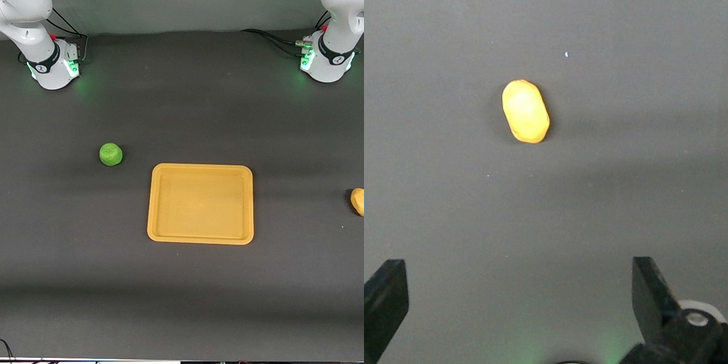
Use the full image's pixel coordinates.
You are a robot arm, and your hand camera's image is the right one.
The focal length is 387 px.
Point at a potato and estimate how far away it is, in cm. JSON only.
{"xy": [525, 112], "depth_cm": 52.7}
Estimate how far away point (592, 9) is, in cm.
54.1
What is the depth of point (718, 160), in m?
0.605
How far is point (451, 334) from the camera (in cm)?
68.7
